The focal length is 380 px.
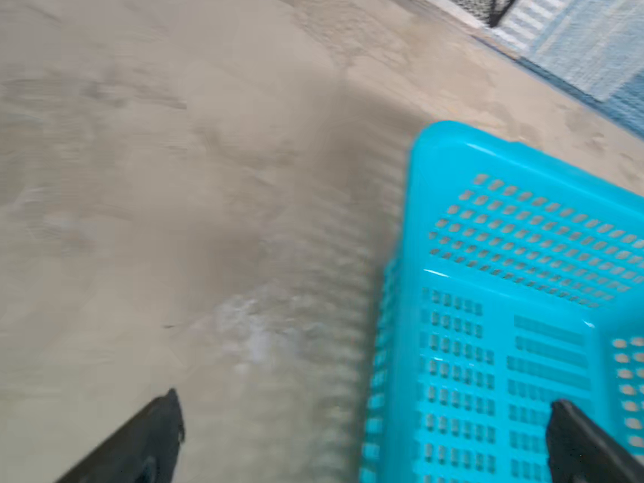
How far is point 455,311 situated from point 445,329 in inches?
0.60

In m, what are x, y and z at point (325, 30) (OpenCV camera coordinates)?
(0.005, -0.180, 0.330)

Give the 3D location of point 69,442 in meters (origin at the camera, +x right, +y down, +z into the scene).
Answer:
(-0.112, 0.084, 0.195)

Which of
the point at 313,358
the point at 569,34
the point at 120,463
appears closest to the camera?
the point at 120,463

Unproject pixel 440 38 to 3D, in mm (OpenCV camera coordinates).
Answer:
(129, -205, 376)

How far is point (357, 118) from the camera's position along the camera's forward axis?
30.6 centimetres

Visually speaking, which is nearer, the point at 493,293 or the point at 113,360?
the point at 113,360

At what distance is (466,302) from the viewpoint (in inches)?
10.64

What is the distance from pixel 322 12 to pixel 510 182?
0.241 m

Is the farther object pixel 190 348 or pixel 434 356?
pixel 434 356

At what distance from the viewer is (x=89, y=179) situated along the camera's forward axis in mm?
234

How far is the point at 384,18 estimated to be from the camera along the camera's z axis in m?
0.361

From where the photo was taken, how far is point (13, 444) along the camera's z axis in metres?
0.190

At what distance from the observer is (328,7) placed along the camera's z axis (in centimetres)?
34.2

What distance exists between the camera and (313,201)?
0.267m

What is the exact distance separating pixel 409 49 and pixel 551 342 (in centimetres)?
27.9

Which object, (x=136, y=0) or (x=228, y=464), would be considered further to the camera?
(x=136, y=0)

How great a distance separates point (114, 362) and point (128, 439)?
142mm

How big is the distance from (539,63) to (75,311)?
1.682 feet

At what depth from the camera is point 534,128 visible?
1.217 feet

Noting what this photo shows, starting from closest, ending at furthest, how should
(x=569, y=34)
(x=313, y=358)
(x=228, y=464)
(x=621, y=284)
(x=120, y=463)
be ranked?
(x=120, y=463)
(x=228, y=464)
(x=313, y=358)
(x=621, y=284)
(x=569, y=34)

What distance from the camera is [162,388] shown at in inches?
8.22

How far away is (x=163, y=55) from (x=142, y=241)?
13.4 centimetres
